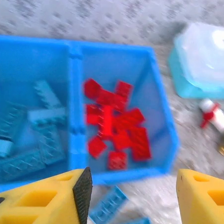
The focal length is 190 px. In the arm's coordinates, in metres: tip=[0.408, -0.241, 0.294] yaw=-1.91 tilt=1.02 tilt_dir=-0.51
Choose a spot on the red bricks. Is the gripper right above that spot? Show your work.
Red bricks: pixel (118, 127)
Where the gripper would land: (88, 212)
Offset right in the image ≈ 0.039 m
Offset up in the image ≈ 0.148 m
Image right, in the arm's axes = (cos(yaw), sin(yaw)) = (cos(-1.91), sin(-1.91)) = (-0.333, -0.943)
Image up, in the arm's axes = (-sin(yaw), cos(yaw)) = (0.943, -0.333)
Move = offset right × image right + offset up × image up = 0.039 × (-0.333, -0.943) + 0.148 × (0.943, -0.333) = (0.127, -0.086) m
Target = tip + move = (0.408, -0.241) + (0.127, -0.086) = (0.535, -0.327) m
Length of the move = √(0.127² + (-0.086)²) = 0.153 m
Lined up (within 0.02 m)? 0.153 ≥ 0.02, so no
